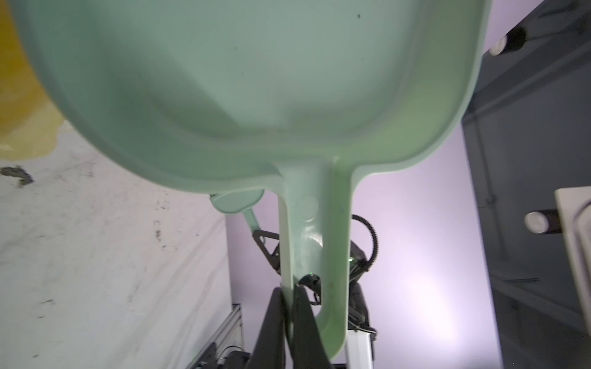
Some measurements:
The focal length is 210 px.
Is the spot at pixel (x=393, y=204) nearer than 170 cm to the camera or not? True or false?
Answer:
true
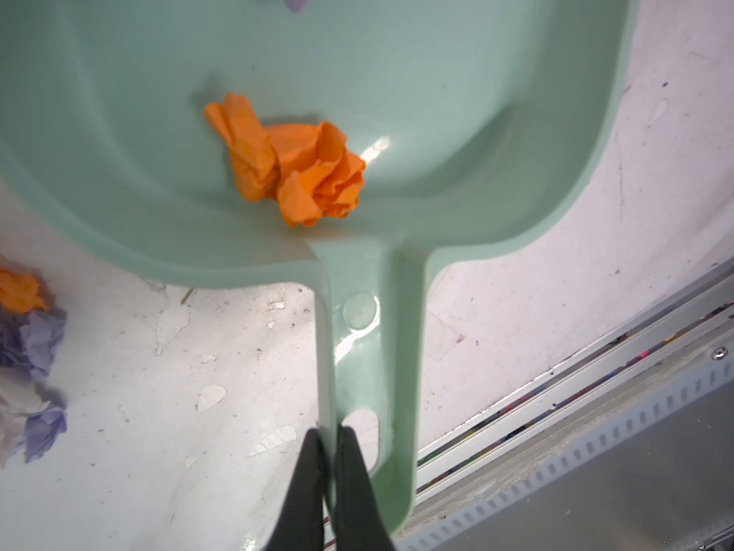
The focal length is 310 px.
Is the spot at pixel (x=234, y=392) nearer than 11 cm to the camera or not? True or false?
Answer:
false
